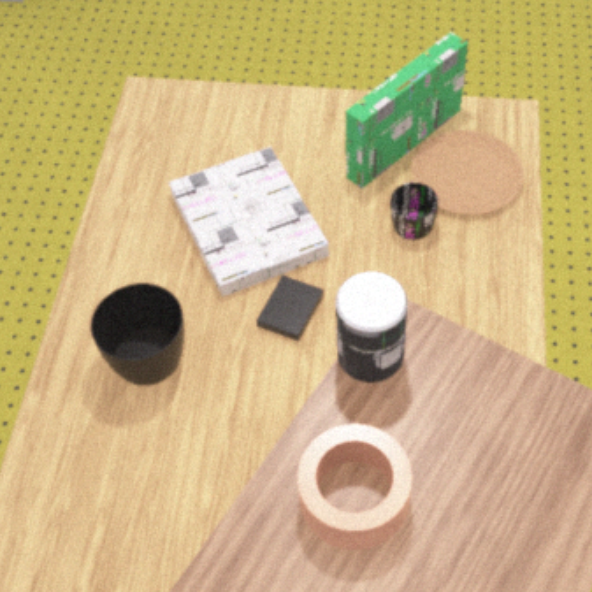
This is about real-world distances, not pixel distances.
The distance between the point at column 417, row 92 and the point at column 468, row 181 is 5.2 inches.
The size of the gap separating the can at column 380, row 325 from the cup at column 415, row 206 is 5.0 inches.
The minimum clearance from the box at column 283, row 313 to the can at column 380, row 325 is 1.7 inches.
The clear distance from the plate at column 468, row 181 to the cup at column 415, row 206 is 0.3 inches.
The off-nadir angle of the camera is 35°.
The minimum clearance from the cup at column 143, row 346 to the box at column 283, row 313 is 3.2 inches.
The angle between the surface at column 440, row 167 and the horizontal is 0°.
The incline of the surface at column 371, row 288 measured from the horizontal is 0°.
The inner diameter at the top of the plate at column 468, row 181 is 5.2 inches.
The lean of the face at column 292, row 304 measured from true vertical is 90°.
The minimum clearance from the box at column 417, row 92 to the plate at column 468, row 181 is 0.4 inches.
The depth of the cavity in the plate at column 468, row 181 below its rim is 0.3 inches.
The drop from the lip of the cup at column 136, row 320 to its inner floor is 2.8 inches.
